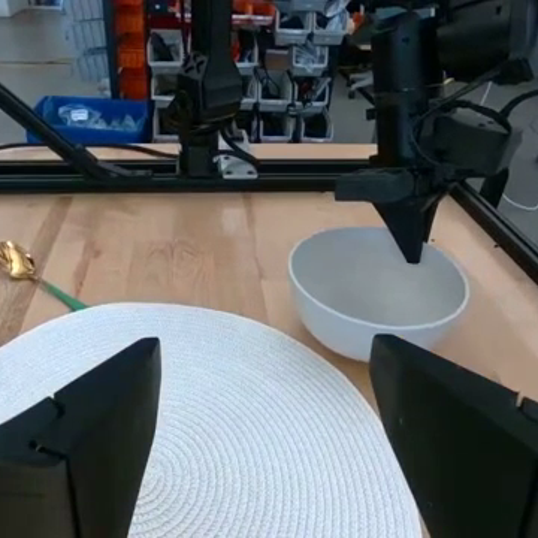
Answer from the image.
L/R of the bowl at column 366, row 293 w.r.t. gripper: Right
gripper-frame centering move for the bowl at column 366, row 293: Right: 133 millimetres, down: 127 millimetres
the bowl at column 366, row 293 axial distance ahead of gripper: 331 millimetres
